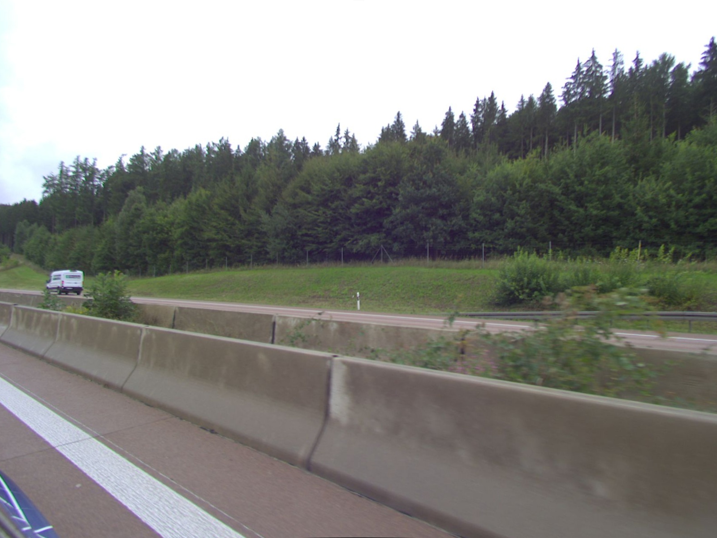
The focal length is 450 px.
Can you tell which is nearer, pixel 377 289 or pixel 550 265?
pixel 550 265

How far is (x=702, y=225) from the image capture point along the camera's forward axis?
31.1 meters

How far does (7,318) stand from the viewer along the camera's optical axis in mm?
10461

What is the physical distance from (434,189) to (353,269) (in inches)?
402

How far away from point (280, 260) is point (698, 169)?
39176 mm

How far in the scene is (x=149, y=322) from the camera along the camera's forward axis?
10.3 meters

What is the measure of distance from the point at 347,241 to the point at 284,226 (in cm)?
828

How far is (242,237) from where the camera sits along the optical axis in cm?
5784

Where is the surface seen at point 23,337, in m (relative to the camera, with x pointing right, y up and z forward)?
(-6.92, -1.38, 9.27)

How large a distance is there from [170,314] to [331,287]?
91.4 ft

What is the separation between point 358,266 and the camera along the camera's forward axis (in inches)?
1649

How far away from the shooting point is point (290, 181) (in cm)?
5201

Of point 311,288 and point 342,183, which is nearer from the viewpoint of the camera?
point 311,288

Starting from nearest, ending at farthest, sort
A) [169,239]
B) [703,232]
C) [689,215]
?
[689,215] → [703,232] → [169,239]

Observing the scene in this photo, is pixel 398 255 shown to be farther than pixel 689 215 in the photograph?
Yes

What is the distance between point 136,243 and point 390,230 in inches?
2144

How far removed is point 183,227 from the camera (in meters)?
67.7

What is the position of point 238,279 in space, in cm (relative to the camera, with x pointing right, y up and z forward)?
(-1307, -111, 4863)

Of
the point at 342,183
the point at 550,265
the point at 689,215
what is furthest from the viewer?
the point at 342,183

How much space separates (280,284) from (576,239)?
84.5ft

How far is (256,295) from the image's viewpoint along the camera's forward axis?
4224cm

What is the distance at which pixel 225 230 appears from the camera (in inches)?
2306

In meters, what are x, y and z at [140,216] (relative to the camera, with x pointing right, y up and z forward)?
(-38.10, 8.84, 78.37)
